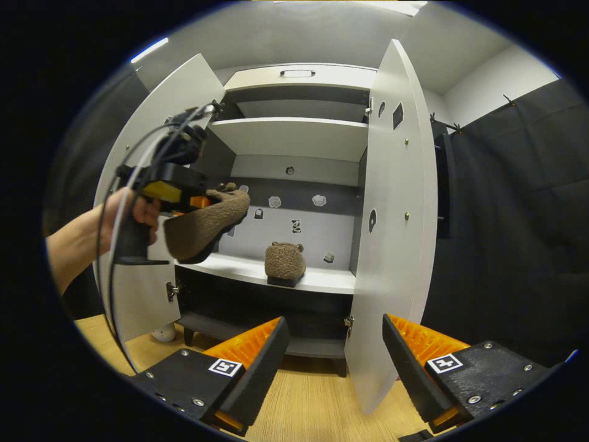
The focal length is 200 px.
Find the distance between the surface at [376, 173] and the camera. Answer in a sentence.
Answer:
The surface at [376, 173] sits 32.0 cm from the camera.
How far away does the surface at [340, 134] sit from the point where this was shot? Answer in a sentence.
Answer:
The surface at [340, 134] has a depth from the camera of 50.8 cm.
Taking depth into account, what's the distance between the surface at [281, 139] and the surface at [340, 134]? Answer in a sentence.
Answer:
The vector from the surface at [281, 139] to the surface at [340, 134] has a length of 19.7 cm.
